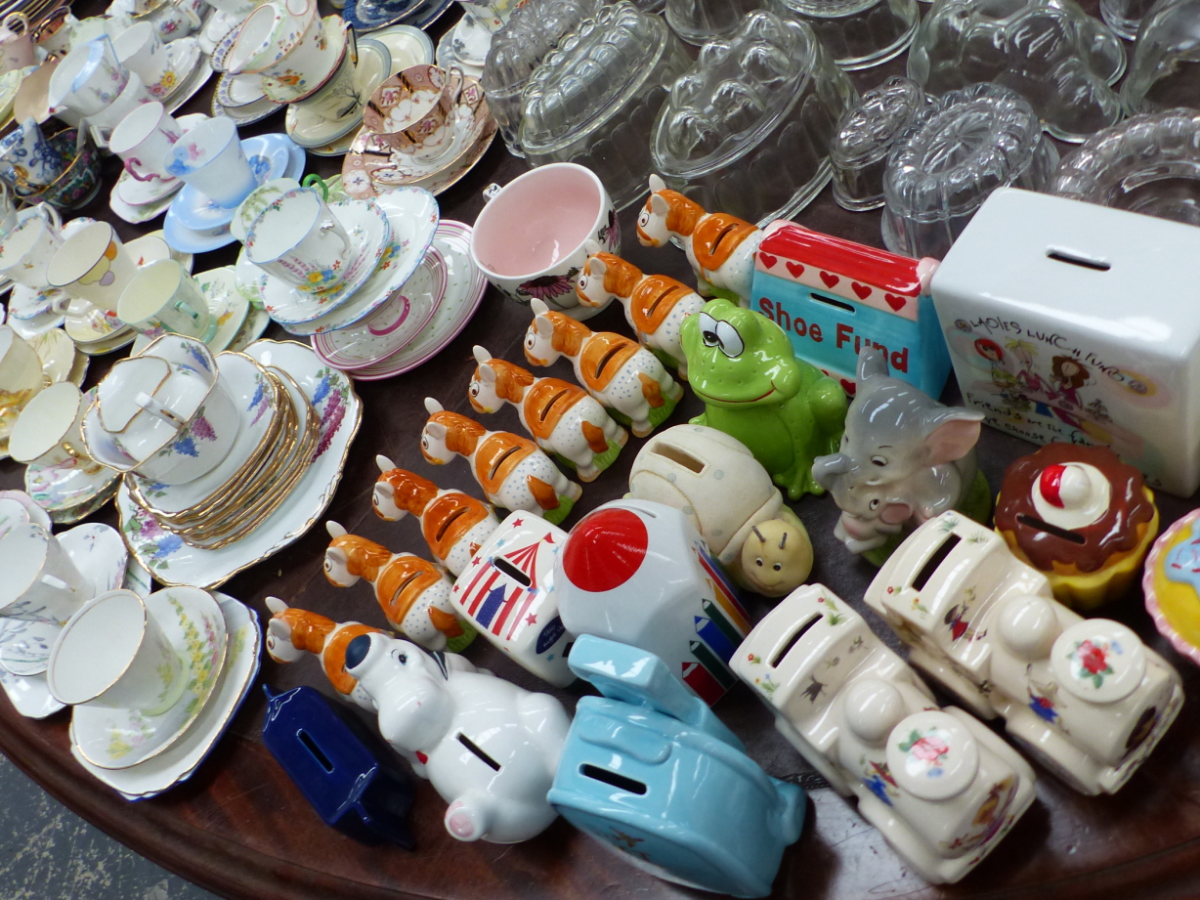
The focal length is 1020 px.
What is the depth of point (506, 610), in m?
0.901
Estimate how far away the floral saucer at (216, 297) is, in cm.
151.1
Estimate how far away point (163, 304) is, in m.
1.460
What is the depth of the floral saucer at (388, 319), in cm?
131.5
